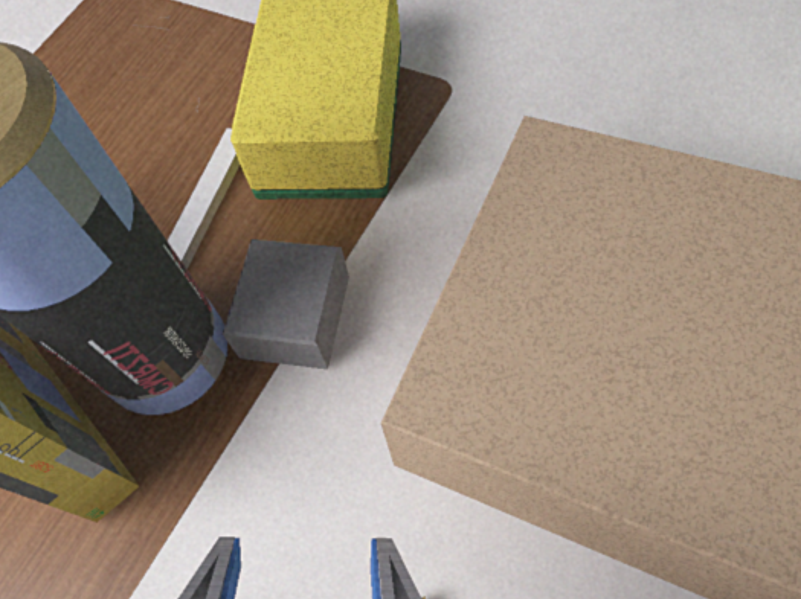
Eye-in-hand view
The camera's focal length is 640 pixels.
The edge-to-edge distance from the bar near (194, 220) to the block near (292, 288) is 0.035 m.
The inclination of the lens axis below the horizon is 60 deg.
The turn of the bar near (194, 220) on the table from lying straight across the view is 73 deg.
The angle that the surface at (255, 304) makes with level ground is 0 deg.
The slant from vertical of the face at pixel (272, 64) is 90 deg.
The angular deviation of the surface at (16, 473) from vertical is 0 deg.
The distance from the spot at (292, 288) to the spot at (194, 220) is 0.072 m.
